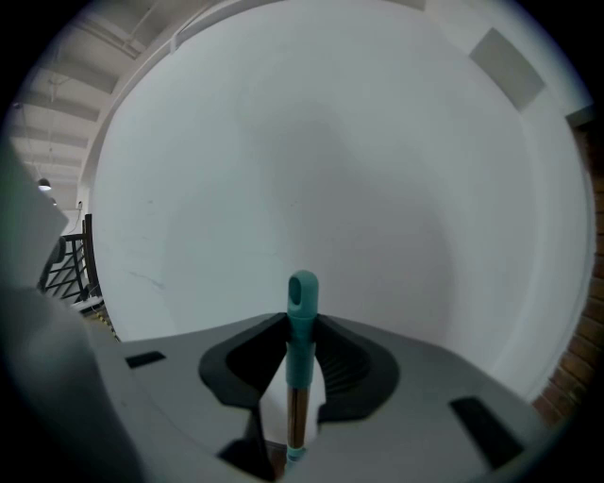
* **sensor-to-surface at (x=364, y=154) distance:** 0.161 metres.
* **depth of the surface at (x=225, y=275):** 0.213 metres.
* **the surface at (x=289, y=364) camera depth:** 0.101 metres.
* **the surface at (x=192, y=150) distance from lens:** 0.204 metres.
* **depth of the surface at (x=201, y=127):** 0.197 metres.
